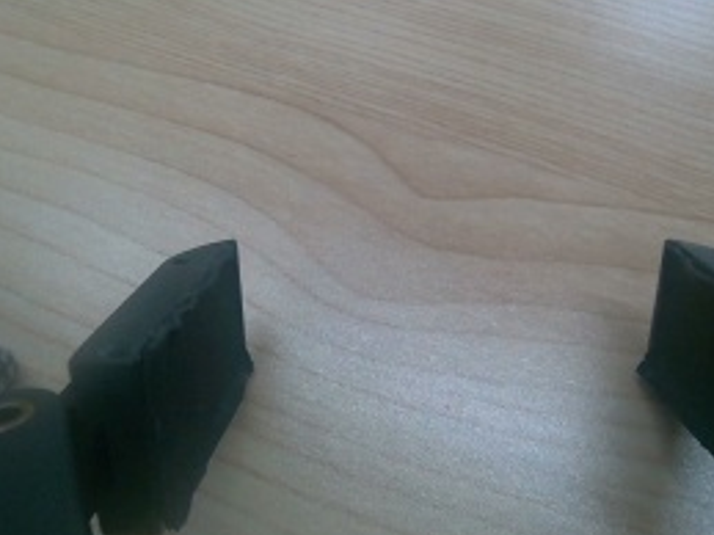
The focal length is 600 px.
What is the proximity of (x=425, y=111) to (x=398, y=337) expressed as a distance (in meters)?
0.054

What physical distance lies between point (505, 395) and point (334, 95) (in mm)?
76

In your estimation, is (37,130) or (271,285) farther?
(37,130)

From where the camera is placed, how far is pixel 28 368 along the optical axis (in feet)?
0.356

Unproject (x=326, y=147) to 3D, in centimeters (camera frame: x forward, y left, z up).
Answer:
(12.9, 0.6, 2.6)

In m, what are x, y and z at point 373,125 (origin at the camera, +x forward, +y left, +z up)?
(0.131, -0.004, 0.031)

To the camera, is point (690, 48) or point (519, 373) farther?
point (690, 48)

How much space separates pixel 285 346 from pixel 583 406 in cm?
5.3

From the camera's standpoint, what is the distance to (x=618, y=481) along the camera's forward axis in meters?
0.095

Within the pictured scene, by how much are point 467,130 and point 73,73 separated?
0.093 meters

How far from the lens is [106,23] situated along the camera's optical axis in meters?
0.151

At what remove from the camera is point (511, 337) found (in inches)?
4.24

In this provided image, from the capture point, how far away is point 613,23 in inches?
5.58

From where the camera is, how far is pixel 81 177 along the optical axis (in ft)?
0.422

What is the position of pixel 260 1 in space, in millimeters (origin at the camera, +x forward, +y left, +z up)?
(152, 24, 68)

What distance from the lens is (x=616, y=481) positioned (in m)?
0.095

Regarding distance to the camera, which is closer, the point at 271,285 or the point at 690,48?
the point at 271,285

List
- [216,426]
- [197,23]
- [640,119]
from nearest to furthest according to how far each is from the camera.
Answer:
[216,426]
[640,119]
[197,23]

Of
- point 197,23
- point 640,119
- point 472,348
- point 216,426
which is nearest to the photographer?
point 216,426

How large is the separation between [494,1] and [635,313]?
0.286 feet

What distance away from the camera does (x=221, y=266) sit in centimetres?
8.5

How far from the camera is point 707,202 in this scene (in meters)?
0.118
